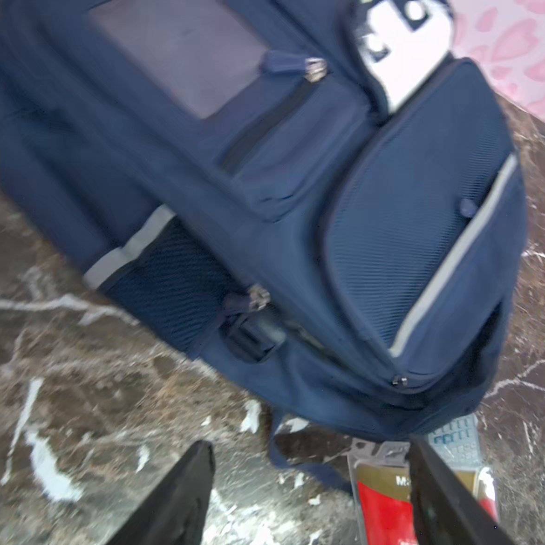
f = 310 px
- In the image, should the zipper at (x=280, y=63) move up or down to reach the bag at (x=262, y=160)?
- down
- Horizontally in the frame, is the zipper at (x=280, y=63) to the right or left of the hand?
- left
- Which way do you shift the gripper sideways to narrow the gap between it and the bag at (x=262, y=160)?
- left
